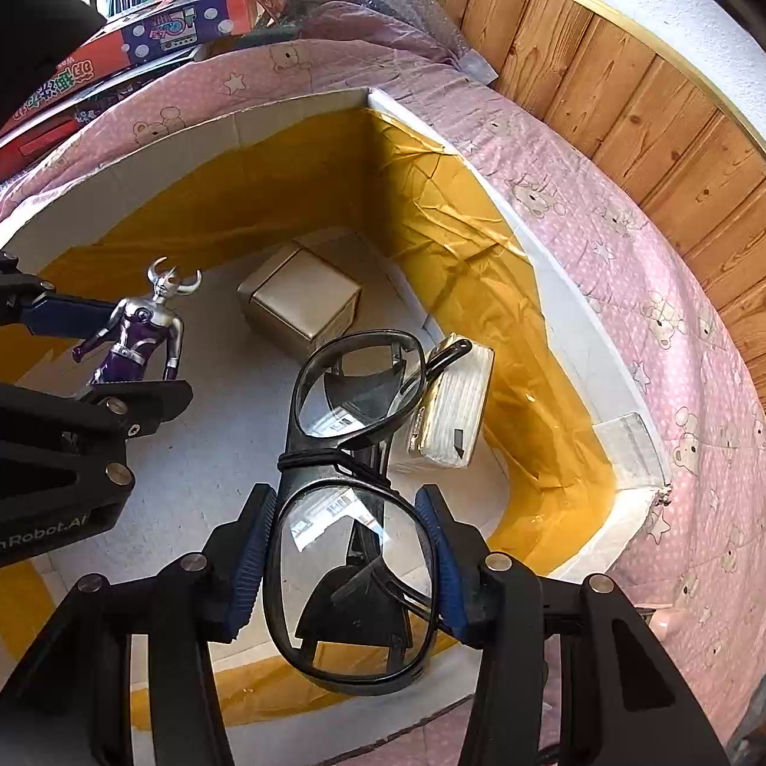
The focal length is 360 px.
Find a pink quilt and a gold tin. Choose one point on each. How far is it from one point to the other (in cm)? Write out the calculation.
Pink quilt: pixel (640, 283), depth ≈ 26.8 cm
Gold tin: pixel (303, 307), depth ≈ 17.7 cm
Difference across the image ≈ 33.4 cm
Depth difference = 26.8 − 17.7 = 9.1 cm
Total distance = √(difference across the image² + depth difference²) = √(33.4² + 9.1²) = 34.6 cm
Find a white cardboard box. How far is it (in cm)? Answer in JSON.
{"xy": [286, 123], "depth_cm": 13.8}
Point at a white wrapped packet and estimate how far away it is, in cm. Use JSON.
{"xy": [455, 406], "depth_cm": 13.8}
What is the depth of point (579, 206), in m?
0.289
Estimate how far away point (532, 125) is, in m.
0.327
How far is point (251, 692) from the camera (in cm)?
11.1
